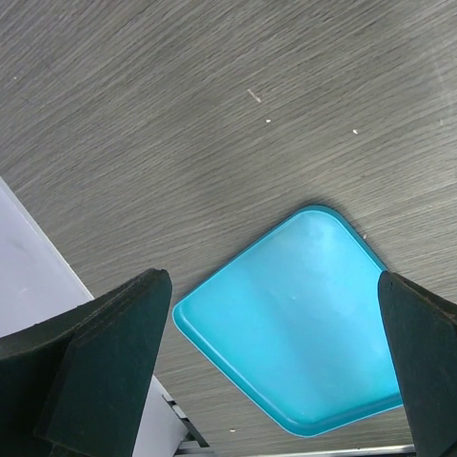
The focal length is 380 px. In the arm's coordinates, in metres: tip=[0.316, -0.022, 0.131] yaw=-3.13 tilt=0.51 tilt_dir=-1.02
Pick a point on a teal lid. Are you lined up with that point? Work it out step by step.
Teal lid: at (300, 324)
Where the gripper would land: (321, 186)
Gap right in the picture ≈ -0.012 m
Gap up in the picture ≈ -0.121 m
Picture right, in the arm's axes = (cos(yaw), sin(yaw)) = (cos(-3.13), sin(-3.13)) = (-1.000, -0.012)
Picture up, in the arm's axes = (-sin(yaw), cos(yaw)) = (0.012, -1.000)
Move = gap right · picture right + gap up · picture up = -0.012 · (-1.000, -0.012) + (-0.121) · (0.012, -1.000) = (0.011, 0.121) m
Target = tip + move = (0.316, -0.022) + (0.011, 0.121) = (0.327, 0.099) m
Distance to move = √(0.011² + 0.121²) = 0.121 m
Lined up (within 0.02 m)? 0.121 ≥ 0.02, so no
